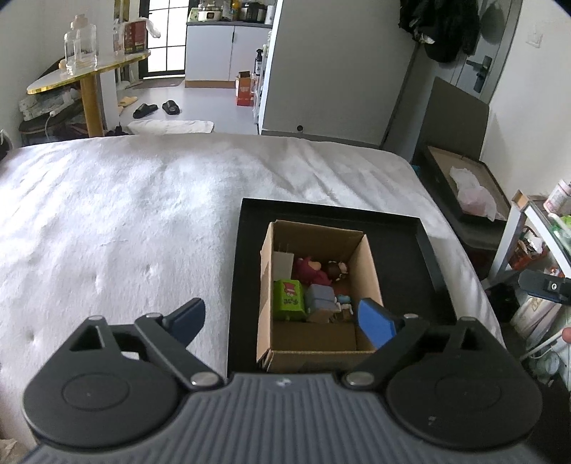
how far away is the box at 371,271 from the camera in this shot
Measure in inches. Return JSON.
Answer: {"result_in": 13.3}
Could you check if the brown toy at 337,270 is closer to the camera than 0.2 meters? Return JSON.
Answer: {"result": false}
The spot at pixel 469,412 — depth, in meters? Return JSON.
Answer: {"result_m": 0.038}
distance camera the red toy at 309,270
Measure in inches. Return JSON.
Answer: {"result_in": 15.2}
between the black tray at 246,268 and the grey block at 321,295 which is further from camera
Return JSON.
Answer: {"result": "black tray"}
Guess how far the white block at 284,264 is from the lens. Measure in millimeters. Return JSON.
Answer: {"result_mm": 383}
